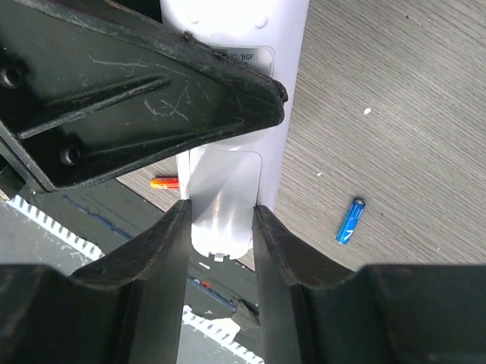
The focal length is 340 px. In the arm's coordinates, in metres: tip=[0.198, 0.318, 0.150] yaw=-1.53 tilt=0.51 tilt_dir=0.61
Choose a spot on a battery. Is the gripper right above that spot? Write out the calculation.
Battery: at (358, 203)
Where the gripper would land: (221, 208)
Error right in the picture ≈ 0.073 m
Error up in the picture ≈ -0.061 m
Picture right, in the arm's axes = (cos(yaw), sin(yaw)) = (cos(-1.53), sin(-1.53)) = (0.041, -0.999)
Picture up, in the arm's axes = (-sin(yaw), cos(yaw)) = (0.999, 0.041)
Move = error right * picture right + error up * picture up = 0.073 * (0.041, -0.999) + (-0.061) * (0.999, 0.041) = (-0.058, -0.075) m
Goal = tip + move = (0.198, 0.318) + (-0.058, -0.075) = (0.140, 0.243) m
Distance to move = sqrt((-0.058)^2 + (-0.075)^2) = 0.095 m
Lined up (within 0.02 m)? 0.095 >= 0.02, so no
